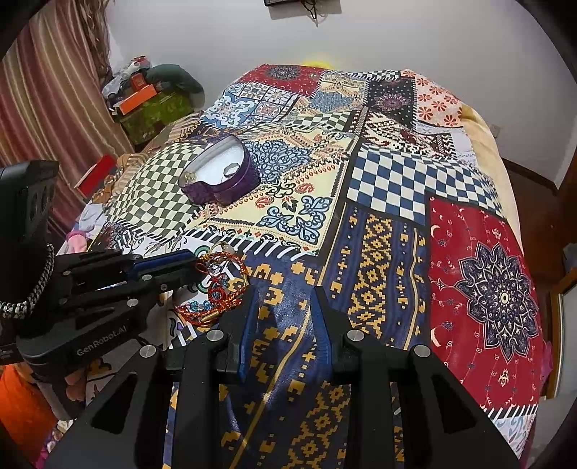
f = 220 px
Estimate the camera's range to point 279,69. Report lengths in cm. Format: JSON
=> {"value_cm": 57.8}
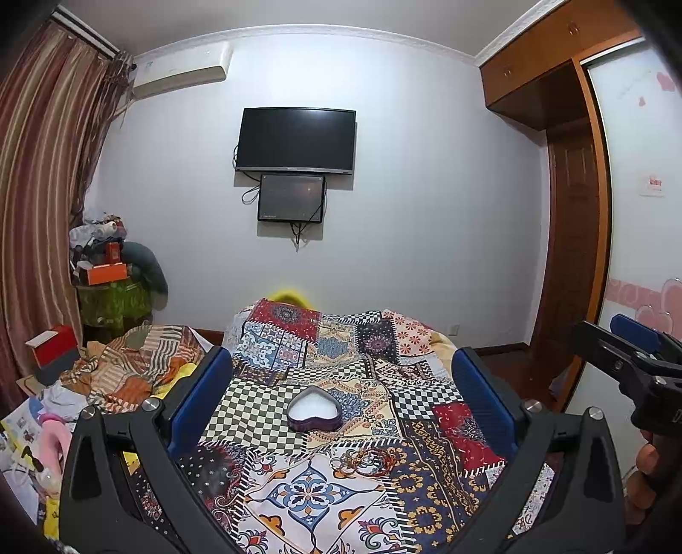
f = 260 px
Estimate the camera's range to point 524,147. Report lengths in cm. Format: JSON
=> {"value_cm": 164.1}
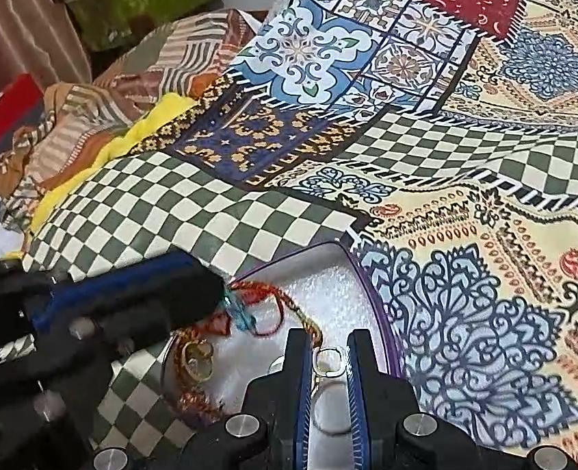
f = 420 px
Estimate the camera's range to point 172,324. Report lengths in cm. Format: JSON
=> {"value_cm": 11.6}
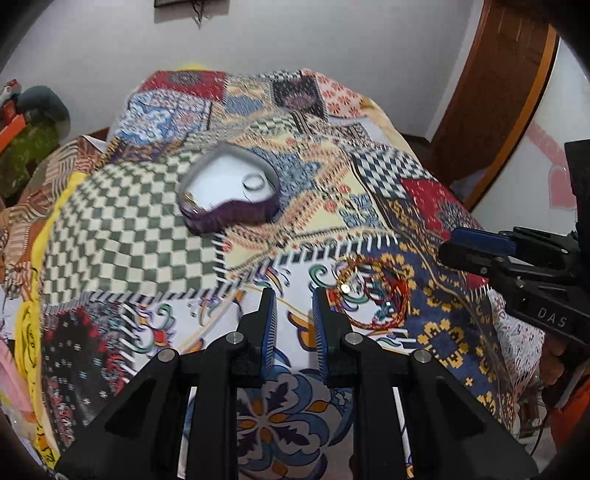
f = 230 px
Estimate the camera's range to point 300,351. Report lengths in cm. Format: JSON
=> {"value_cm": 12.6}
